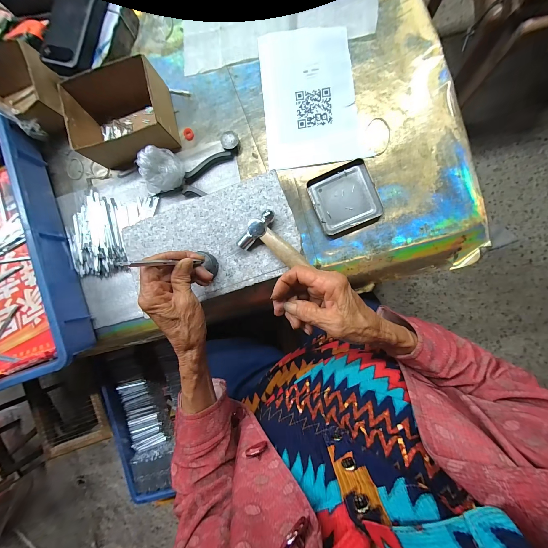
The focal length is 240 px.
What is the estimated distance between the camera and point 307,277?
238 mm

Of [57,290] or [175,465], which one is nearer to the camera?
[175,465]

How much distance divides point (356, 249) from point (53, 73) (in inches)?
23.61

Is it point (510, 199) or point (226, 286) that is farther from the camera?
point (510, 199)

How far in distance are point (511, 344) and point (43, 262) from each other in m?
1.283

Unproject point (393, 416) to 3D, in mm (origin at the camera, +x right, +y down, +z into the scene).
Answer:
(117, 140, 233)

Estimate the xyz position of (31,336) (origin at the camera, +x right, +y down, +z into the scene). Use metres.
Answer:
(-0.468, 0.122, 0.460)

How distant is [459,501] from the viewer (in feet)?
0.527

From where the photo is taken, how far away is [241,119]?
1.342ft

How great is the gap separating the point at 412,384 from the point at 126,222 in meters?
0.480

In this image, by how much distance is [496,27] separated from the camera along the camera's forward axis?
54.7 centimetres

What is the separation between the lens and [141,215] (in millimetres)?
420

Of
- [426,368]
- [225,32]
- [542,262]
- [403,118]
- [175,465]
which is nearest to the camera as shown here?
[426,368]

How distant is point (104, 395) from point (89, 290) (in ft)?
1.403

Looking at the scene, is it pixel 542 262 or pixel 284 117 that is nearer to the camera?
pixel 284 117

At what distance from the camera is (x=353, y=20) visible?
0.385 m

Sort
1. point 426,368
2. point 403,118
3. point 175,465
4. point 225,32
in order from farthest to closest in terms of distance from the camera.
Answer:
1. point 225,32
2. point 403,118
3. point 175,465
4. point 426,368

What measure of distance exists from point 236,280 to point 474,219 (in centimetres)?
36.6

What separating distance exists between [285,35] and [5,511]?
216.6 cm

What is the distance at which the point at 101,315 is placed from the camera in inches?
17.17

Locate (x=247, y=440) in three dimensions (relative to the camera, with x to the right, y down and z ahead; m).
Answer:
(-0.032, 0.203, 0.289)

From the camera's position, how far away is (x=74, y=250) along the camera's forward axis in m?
0.434

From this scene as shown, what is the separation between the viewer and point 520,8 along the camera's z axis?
1.660ft
